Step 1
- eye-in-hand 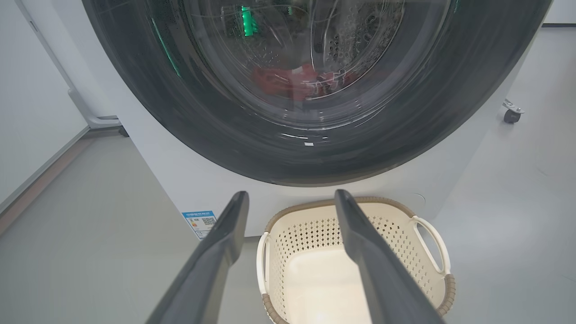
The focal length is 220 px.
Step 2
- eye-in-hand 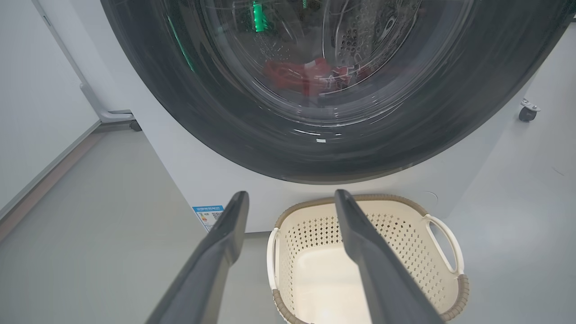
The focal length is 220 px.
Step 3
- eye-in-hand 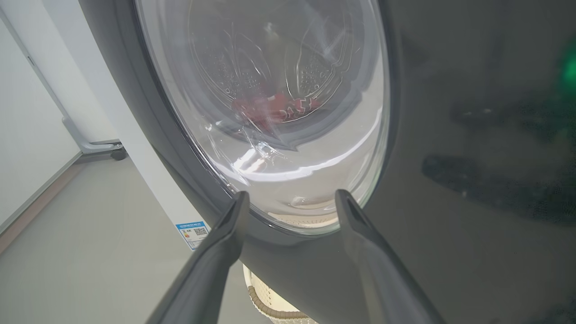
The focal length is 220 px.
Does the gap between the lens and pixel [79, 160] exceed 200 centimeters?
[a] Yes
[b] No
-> [b]
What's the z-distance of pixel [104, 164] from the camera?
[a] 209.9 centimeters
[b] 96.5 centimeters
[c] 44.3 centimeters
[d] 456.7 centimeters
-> [b]
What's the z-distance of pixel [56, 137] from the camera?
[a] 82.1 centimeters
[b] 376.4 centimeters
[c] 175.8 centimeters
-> [a]
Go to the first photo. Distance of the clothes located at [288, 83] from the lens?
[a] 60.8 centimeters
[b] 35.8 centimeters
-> [b]
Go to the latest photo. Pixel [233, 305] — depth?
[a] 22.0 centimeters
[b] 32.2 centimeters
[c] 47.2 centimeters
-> [c]
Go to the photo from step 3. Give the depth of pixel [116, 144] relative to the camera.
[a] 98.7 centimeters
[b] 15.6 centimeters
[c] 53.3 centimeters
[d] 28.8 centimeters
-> [a]
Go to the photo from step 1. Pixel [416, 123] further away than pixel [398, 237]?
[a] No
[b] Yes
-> [a]
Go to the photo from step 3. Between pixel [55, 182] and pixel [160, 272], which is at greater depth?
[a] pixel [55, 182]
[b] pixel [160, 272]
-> [a]
